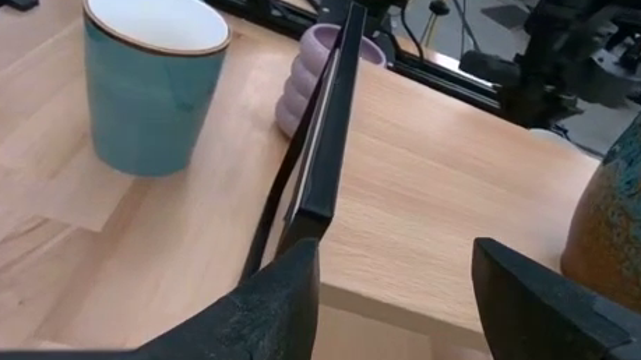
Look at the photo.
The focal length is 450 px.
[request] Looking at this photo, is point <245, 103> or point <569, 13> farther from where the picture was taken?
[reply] point <245, 103>
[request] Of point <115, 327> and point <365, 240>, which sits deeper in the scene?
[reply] point <115, 327>
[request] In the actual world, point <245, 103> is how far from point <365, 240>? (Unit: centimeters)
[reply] 33.2
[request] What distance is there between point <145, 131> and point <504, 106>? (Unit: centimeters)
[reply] 33.9
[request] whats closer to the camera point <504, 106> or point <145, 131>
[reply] point <145, 131>
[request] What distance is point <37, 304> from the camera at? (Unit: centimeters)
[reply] 26.8
